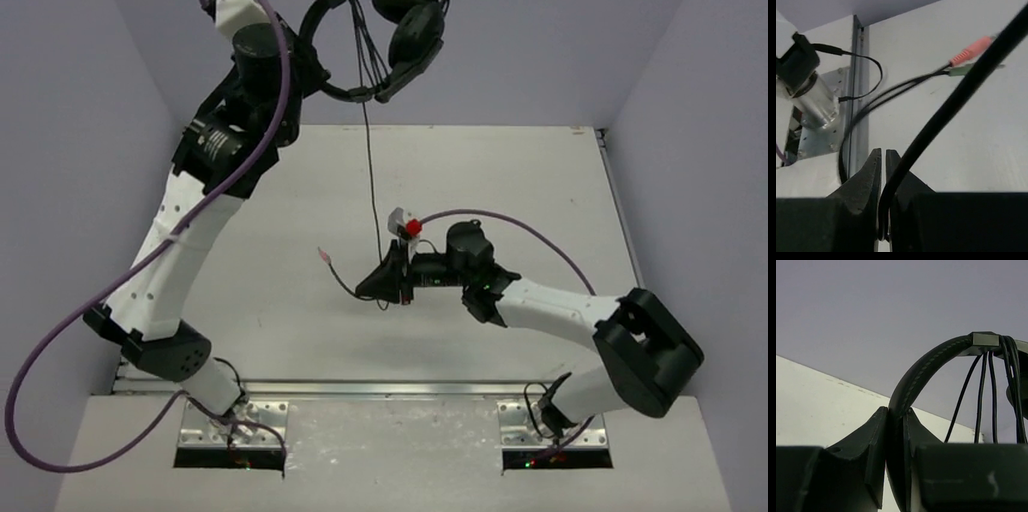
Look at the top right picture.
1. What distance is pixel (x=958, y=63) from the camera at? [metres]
0.445 m
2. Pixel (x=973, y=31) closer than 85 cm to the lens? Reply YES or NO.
YES
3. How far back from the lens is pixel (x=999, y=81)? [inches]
15.8 in
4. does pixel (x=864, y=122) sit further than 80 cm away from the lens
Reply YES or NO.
NO
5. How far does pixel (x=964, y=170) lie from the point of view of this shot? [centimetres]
34.1 cm
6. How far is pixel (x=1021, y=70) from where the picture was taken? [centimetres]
39.9 cm
